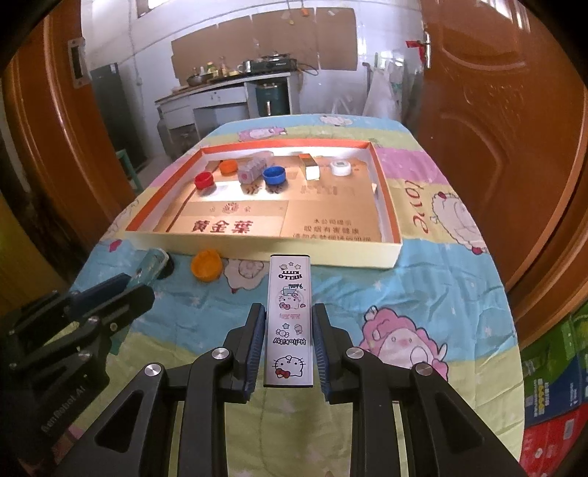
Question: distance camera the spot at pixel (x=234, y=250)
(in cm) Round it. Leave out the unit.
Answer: 21

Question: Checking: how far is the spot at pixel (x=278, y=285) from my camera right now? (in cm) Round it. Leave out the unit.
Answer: 13

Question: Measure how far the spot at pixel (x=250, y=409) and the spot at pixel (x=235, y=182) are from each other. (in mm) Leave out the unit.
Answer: 282

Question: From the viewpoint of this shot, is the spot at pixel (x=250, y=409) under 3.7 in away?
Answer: Nope

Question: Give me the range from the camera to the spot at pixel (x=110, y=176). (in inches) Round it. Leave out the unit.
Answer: 11

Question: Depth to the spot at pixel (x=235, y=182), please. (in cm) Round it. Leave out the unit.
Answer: 31

